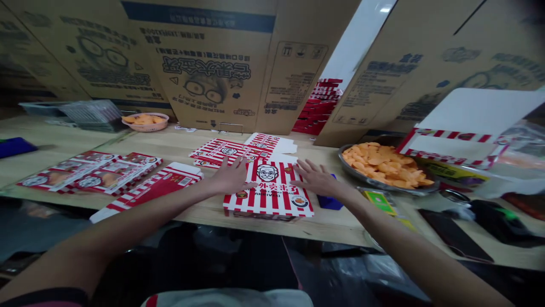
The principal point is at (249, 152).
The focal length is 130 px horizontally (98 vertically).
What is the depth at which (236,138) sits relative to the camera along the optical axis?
2.584 ft

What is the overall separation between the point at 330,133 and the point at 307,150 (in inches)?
6.70

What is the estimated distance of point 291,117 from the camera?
747 mm

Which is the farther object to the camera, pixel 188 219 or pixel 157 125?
pixel 157 125

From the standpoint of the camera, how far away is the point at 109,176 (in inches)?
16.96

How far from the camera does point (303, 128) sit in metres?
0.918

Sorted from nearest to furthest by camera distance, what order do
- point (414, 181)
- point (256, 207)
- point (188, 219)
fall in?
1. point (256, 207)
2. point (188, 219)
3. point (414, 181)

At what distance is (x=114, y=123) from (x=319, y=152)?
1109 mm

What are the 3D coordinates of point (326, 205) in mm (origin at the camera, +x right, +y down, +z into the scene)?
(251, 231, 439)

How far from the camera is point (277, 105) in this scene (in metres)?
0.676

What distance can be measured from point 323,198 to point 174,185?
19.31 inches

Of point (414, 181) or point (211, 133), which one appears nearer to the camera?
point (414, 181)

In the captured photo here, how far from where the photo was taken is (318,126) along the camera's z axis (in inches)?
34.94

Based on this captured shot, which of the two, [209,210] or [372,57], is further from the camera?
[372,57]

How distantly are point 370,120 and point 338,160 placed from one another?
30.0 cm

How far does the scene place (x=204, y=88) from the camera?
619 millimetres

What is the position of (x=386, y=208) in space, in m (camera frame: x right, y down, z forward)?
(0.444, 0.241, 0.435)

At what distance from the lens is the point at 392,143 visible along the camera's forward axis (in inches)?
23.80

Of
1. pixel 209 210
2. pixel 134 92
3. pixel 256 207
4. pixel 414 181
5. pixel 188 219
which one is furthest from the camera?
pixel 134 92

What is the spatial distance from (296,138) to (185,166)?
666 mm

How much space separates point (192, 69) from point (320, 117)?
74.7 cm

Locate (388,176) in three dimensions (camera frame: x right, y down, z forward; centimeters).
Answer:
(55.6, 13.0, 53.6)

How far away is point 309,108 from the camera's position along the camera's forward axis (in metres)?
0.809
